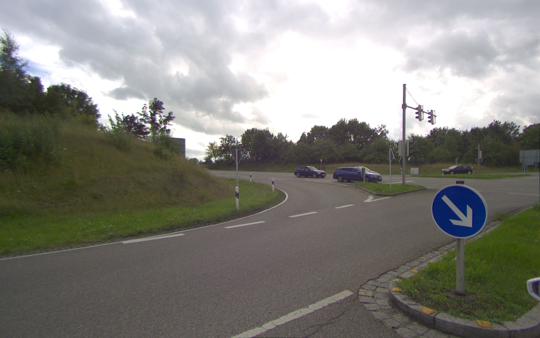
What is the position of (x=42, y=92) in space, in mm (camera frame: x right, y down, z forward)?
(-18181, -5942, 21948)

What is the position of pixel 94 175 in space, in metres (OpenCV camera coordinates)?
(-7.80, 0.21, 12.19)

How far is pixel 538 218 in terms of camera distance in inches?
275

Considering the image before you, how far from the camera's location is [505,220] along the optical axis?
24.0 ft

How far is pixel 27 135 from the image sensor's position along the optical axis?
11523mm

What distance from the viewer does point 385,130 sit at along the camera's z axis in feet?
247

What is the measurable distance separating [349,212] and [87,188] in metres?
10.6

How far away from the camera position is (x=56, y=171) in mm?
11320

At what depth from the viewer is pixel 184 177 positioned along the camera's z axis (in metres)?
17.1

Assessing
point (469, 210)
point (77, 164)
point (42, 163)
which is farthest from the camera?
point (77, 164)

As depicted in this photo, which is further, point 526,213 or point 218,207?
point 218,207

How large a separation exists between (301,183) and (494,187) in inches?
561

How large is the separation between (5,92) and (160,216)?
18590mm

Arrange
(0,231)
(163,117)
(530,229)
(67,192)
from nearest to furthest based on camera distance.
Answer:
(530,229) → (0,231) → (67,192) → (163,117)

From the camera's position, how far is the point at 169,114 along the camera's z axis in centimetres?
3297

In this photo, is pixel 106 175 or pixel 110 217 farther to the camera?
pixel 106 175

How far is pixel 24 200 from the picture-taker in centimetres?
933

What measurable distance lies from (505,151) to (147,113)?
67061mm

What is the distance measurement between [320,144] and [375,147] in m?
11.9

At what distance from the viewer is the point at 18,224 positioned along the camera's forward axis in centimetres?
827

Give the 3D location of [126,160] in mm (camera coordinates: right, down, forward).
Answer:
(-7778, -552, 14830)

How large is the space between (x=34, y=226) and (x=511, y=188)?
2630 centimetres
